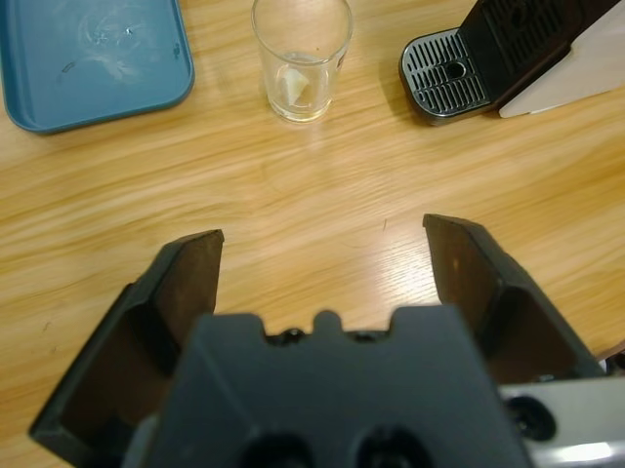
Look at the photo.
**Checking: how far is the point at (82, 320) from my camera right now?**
About 252mm.

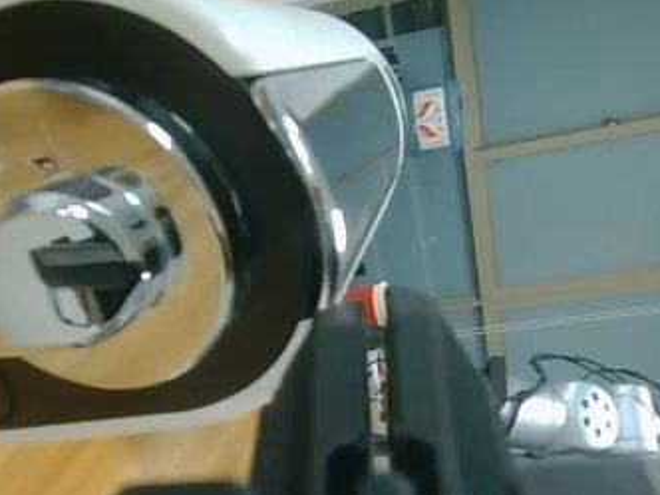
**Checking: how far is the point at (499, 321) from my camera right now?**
About 2744mm.

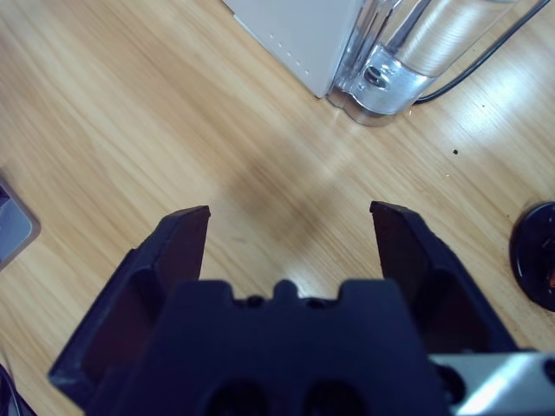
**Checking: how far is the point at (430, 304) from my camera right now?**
About 81mm.

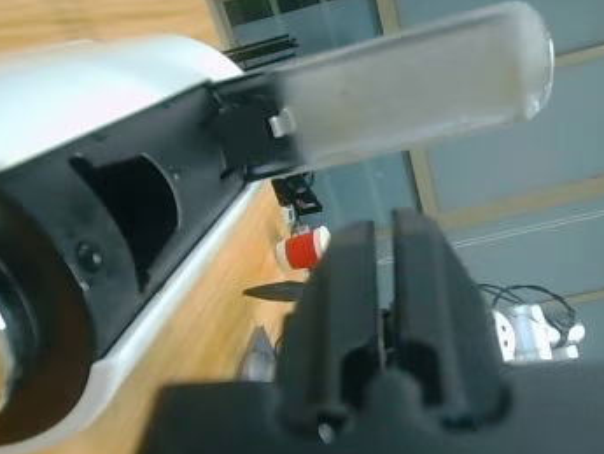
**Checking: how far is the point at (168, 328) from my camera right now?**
About 560mm.

